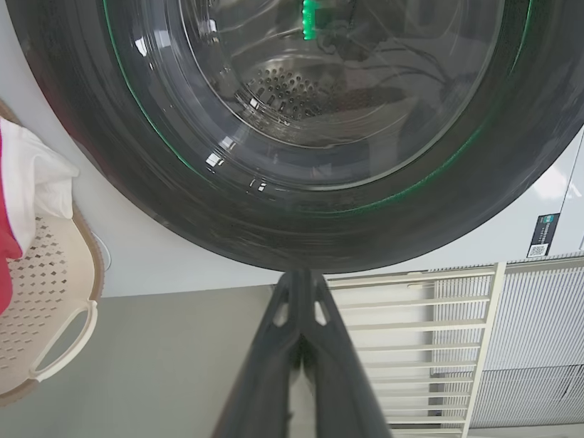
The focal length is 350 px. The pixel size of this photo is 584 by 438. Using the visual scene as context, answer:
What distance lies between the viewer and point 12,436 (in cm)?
45.8

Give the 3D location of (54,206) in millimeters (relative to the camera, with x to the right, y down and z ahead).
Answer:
(-289, -14, 423)

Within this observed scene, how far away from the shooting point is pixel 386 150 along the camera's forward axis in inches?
14.48

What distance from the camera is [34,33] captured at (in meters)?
0.291

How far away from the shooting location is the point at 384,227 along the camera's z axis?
1.241 ft

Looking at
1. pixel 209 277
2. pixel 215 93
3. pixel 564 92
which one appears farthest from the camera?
pixel 209 277

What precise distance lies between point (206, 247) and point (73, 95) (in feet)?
0.668

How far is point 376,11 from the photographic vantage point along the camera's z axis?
31.8 centimetres

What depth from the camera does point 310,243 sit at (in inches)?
15.79

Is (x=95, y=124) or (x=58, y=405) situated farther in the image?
(x=58, y=405)

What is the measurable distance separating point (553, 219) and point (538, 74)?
198 millimetres

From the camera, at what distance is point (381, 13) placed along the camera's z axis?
0.317m

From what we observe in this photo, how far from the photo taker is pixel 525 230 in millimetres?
411

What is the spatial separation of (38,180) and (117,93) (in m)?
0.159

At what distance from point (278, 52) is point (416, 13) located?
13.6cm

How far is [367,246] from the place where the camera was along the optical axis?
0.392 m

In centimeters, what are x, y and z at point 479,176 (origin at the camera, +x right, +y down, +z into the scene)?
(18.3, -4.1, 33.2)

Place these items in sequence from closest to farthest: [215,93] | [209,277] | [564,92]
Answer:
1. [564,92]
2. [215,93]
3. [209,277]

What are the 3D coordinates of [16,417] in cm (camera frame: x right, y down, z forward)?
(-38.3, 27.6, 46.9)

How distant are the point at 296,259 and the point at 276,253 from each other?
0.025 meters

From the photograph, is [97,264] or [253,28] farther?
[97,264]

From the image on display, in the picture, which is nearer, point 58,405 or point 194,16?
point 194,16

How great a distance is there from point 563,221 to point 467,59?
242 millimetres
